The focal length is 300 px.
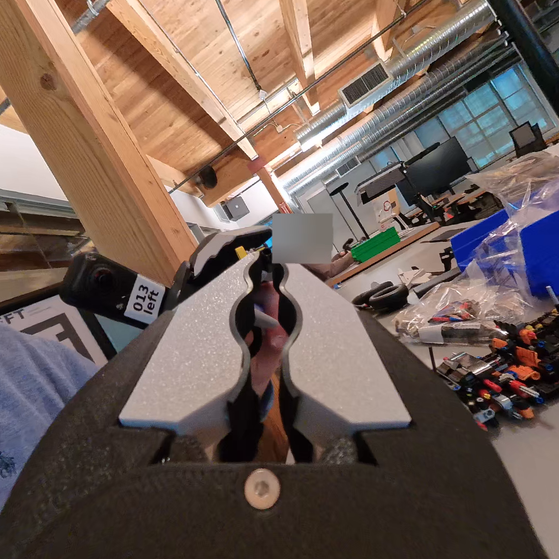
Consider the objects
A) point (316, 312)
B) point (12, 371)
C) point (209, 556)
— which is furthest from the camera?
point (12, 371)

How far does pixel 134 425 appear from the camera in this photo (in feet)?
0.201

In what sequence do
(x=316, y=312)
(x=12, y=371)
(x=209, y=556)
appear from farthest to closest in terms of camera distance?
1. (x=12, y=371)
2. (x=316, y=312)
3. (x=209, y=556)

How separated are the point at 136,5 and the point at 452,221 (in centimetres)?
423.5

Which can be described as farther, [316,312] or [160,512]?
[316,312]

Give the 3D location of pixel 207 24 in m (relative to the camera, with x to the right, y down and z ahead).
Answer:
(-0.703, -2.455, 2.878)

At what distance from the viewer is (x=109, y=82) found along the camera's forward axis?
284.7 centimetres

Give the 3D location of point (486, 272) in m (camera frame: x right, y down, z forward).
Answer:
(0.334, -0.010, 0.502)

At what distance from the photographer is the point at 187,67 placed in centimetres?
293.7

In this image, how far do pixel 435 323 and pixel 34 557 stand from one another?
516 millimetres

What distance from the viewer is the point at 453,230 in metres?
1.447

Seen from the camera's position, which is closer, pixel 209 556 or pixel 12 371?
pixel 209 556

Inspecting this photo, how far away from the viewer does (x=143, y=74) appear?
9.723 feet

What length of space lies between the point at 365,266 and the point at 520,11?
1219 millimetres

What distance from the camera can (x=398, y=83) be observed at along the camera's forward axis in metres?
4.489

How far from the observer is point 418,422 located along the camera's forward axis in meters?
0.065

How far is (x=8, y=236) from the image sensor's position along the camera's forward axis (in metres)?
2.190

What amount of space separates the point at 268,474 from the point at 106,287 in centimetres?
23.3

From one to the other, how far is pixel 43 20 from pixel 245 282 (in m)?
1.042

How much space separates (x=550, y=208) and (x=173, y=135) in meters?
4.548

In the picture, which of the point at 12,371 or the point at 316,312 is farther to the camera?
the point at 12,371

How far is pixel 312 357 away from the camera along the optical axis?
79 mm

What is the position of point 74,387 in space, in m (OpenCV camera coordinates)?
(-0.238, 0.127, 0.337)
